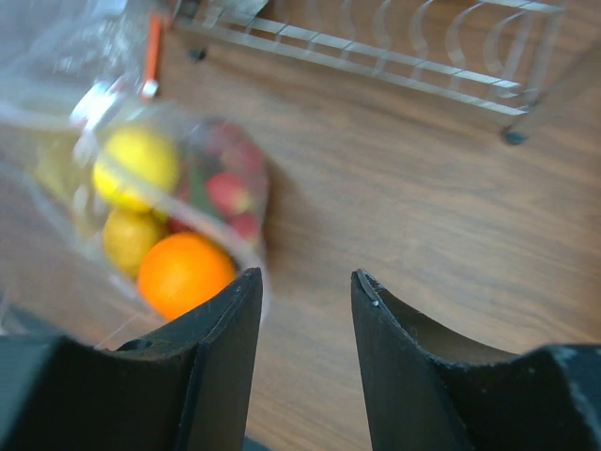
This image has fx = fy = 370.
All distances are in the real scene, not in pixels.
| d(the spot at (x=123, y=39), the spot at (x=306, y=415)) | 0.508 metres |
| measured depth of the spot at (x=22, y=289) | 0.485 metres |
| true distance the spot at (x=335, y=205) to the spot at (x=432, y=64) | 0.189 metres |
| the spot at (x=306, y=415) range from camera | 0.410 metres |
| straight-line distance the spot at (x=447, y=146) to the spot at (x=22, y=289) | 0.565 metres |
